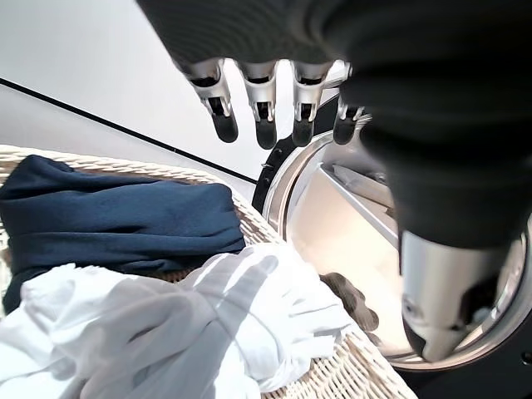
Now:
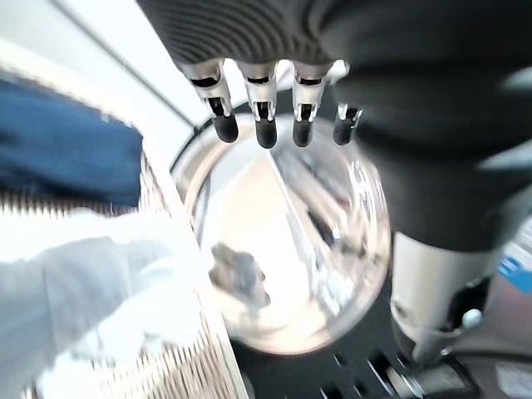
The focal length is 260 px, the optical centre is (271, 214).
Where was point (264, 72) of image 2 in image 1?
on the gripper
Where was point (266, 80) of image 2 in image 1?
on the gripper
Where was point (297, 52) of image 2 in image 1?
on the gripper
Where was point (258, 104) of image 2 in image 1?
on the gripper
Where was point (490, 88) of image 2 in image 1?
on the gripper
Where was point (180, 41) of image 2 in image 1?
on the gripper
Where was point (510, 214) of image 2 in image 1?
on the gripper
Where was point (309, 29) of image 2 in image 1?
on the gripper
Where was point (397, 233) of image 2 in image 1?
on the gripper
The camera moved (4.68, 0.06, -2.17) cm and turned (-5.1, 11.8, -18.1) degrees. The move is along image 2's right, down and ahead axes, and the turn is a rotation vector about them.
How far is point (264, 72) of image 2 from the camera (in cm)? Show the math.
In image 1: it moves with the camera, so can't triangulate
Depth by eye ~ 11.0 cm
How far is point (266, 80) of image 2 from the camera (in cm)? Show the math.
In image 1: it moves with the camera, so can't triangulate
Depth by eye ~ 12.7 cm
